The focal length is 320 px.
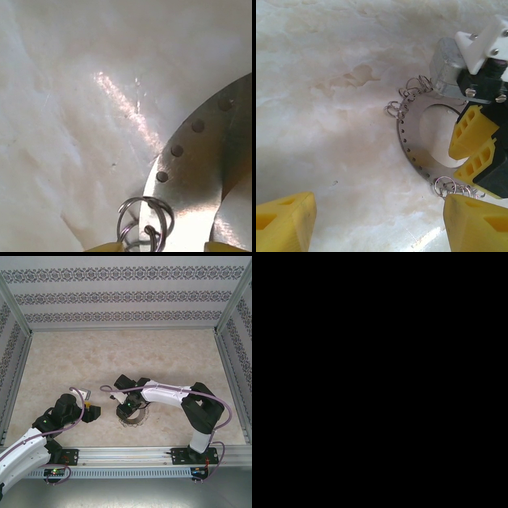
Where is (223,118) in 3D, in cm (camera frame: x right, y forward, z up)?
(3.3, 10.4, 0.3)

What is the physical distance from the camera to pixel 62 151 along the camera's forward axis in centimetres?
13.5

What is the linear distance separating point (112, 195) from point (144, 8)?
0.235 feet

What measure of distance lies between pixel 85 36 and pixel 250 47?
0.058 metres

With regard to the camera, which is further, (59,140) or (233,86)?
(59,140)

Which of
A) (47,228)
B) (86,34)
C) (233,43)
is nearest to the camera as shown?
(233,43)

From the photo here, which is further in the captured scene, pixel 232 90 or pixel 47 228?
pixel 47 228

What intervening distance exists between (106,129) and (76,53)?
0.100 feet

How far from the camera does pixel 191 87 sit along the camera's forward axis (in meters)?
0.107

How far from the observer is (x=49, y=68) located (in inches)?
5.06

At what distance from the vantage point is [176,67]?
10.7cm

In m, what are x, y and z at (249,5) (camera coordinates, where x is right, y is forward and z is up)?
(0.037, 0.094, 0.036)

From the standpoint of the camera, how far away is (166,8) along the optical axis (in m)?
0.105

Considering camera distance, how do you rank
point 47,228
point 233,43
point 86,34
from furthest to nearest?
point 47,228, point 86,34, point 233,43

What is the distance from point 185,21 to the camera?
0.103m

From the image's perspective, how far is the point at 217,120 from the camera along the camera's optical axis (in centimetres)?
10.5

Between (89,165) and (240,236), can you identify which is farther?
(89,165)

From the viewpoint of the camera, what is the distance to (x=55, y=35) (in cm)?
12.4

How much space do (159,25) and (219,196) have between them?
0.206 feet

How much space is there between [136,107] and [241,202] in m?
0.051

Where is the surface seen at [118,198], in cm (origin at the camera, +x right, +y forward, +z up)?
(-0.3, 12.9, -2.9)

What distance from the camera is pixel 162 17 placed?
106 mm
